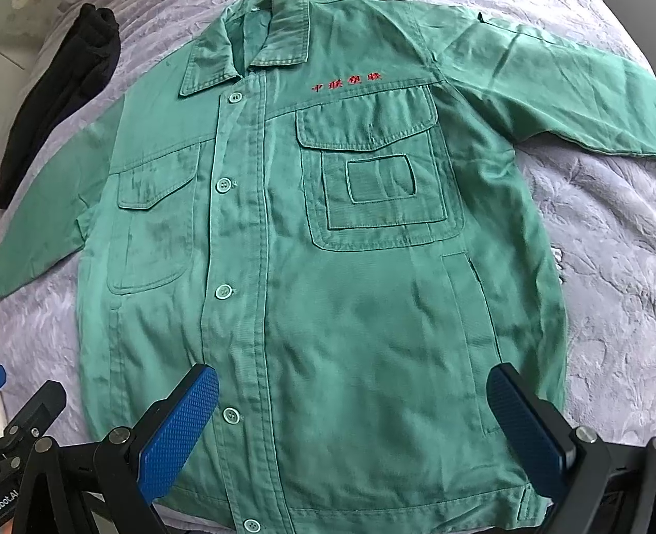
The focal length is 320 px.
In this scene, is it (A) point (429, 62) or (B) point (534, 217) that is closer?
(B) point (534, 217)

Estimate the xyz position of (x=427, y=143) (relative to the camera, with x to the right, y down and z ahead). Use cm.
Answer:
(8.8, -11.3, 26.6)

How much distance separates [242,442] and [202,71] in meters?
0.42

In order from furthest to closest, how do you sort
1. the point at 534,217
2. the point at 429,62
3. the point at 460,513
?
the point at 429,62
the point at 534,217
the point at 460,513

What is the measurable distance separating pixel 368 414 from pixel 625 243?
0.29 meters

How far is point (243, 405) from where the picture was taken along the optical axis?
0.23 metres

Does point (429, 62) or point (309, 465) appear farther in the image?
point (429, 62)

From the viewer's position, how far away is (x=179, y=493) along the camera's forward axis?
0.24 meters

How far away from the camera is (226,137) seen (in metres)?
0.32

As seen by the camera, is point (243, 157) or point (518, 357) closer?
point (518, 357)

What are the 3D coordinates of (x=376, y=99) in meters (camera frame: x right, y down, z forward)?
(0.045, -0.164, 0.280)

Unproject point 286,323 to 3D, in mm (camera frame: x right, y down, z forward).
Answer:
(-32, 43, 241)

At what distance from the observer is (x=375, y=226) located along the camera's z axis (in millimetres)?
262

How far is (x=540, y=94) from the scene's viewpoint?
0.24m

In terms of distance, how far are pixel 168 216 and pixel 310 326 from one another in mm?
204

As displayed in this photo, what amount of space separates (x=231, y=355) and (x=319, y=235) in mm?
124

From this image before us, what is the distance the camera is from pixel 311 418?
0.722ft

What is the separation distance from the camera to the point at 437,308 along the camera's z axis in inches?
8.71

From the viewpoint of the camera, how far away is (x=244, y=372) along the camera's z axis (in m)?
0.24

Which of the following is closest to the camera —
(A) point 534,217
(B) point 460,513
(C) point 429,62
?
(B) point 460,513

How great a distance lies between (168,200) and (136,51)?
395mm

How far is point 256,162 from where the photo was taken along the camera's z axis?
0.30 metres

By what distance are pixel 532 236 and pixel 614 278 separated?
4.09 inches
